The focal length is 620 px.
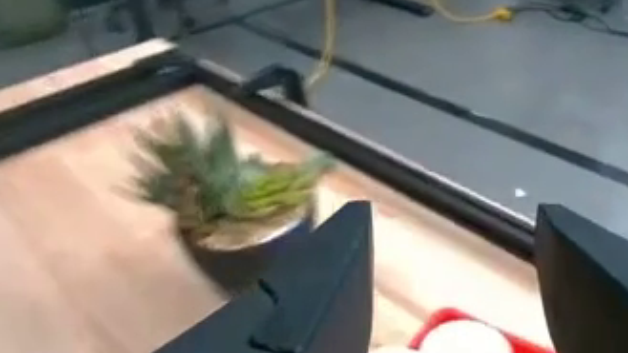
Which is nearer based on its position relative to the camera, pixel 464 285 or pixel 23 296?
pixel 464 285

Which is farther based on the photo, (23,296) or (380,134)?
(380,134)

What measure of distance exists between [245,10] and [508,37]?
4.819 feet

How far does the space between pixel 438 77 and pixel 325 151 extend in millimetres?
2104

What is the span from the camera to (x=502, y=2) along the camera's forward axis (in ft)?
10.52

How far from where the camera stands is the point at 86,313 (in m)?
0.48

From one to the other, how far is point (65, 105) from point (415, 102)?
1.84m

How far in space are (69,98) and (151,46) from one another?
0.507ft

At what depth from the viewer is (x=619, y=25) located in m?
2.83

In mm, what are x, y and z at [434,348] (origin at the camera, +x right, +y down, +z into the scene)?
(62, 88, 320)

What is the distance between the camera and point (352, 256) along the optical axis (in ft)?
0.28

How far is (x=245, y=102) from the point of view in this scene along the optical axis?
71.5 centimetres

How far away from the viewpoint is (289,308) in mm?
71

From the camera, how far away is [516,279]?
0.45 metres

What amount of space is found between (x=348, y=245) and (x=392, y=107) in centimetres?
239.0

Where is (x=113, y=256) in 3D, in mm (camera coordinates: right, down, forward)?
(-158, 63, 533)

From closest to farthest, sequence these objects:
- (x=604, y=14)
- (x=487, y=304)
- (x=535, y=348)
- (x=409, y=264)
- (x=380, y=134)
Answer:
(x=535, y=348)
(x=487, y=304)
(x=409, y=264)
(x=380, y=134)
(x=604, y=14)

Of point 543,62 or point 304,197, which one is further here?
point 543,62

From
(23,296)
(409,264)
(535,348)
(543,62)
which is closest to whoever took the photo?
(535,348)

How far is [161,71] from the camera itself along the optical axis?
789mm

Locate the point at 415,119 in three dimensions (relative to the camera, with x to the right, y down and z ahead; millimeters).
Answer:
(394, -221, 2348)

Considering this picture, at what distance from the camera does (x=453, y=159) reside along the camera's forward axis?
6.885 ft

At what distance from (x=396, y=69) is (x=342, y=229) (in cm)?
268.9
